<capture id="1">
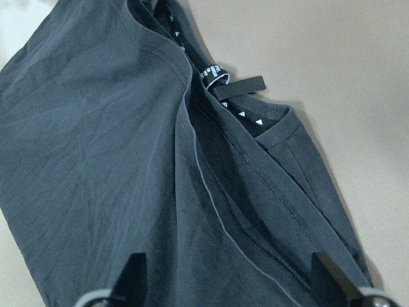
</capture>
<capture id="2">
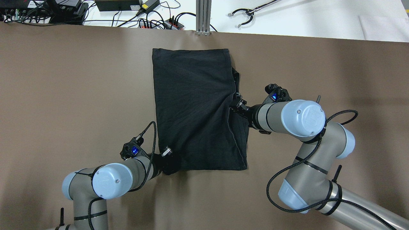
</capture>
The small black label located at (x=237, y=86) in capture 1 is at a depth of eleven inches.
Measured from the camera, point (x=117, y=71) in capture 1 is fourteen inches away.
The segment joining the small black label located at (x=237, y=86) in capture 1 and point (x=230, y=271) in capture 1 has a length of seven inches.
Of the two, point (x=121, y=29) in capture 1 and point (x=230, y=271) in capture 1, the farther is point (x=121, y=29) in capture 1.
